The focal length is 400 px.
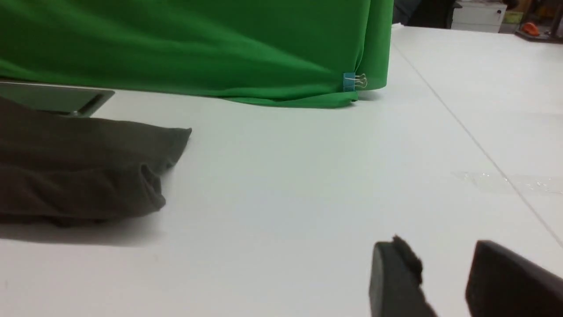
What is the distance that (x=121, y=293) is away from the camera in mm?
320

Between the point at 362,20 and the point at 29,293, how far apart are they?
1.822ft

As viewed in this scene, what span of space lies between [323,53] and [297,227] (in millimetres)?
352

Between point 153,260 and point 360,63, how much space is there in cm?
47.6

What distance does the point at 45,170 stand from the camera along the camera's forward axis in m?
0.395

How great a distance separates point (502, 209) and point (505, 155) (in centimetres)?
14.4

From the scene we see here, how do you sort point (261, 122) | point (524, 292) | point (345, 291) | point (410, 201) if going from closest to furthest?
point (524, 292)
point (345, 291)
point (410, 201)
point (261, 122)

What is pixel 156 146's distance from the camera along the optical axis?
20.00 inches

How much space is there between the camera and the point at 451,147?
0.570m

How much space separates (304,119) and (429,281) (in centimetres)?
34.1

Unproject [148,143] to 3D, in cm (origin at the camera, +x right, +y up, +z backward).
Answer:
(-18.1, 2.9, -51.0)

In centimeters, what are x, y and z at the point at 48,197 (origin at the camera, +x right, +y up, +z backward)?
(-21.7, -2.8, -36.0)

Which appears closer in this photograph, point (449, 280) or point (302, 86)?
point (449, 280)

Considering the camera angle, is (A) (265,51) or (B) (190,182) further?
(A) (265,51)

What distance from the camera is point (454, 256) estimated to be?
1.238ft

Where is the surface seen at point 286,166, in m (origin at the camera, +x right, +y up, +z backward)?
(-0.005, -0.001, -0.502)

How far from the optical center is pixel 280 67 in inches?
25.73

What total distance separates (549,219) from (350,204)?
216 mm

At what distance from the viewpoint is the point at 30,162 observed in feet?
1.331

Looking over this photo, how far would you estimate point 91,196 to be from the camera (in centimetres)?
35.6

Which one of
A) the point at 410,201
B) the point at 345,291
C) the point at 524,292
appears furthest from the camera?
the point at 410,201

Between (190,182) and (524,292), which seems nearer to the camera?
(524,292)

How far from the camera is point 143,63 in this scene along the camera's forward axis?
2.156 ft
